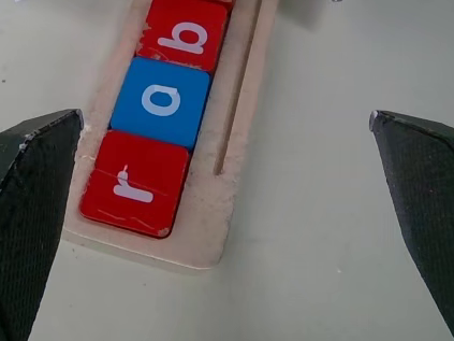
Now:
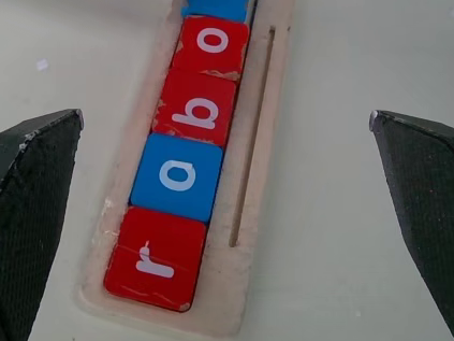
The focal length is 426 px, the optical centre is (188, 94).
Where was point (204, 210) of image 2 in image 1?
[188, 136]
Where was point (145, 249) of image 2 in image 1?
[123, 173]
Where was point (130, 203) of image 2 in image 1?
[109, 128]
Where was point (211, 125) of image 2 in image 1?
[200, 50]
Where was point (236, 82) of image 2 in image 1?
[228, 6]
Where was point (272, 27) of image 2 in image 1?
out of view
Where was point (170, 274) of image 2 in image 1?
[148, 199]
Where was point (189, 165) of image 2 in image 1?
[173, 90]
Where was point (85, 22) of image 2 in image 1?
out of view
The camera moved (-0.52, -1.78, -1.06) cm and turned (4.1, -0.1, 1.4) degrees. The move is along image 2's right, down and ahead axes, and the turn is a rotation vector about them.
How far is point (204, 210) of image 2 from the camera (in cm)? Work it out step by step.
Match in image 1: (188, 136)
Lens distortion: small
Corrected for the turn = (188, 136) rotated by (-4.1, 0.1, -1.4) degrees = (190, 167)
Parallax in y = 167 - 210 = -43 px
Pixels from centre = 167 - 94 = 73 px
Depth = (focal length · move down - pixels from centre · move ahead) / parallax = (426 · (-1.78) - 73 · (-1.06)) / (-43) = (-758.28 - (-77.38)) / (-43) = -680.9 / (-43) = 15.8 cm
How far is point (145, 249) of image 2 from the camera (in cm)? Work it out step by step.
Match in image 1: (123, 173)
Lens distortion: small
Corrected for the turn = (123, 173) rotated by (-4.1, 0.1, -1.4) degrees = (125, 207)
Parallax in y = 207 - 249 = -42 px
Pixels from centre = 207 - 94 = 113 px
Depth = (focal length · move down - pixels from centre · move ahead) / parallax = (426 · (-1.78) - 113 · (-1.06)) / (-42) = (-758.28 - (-119.78)) / (-42) = -638.5 / (-42) = 15.2 cm
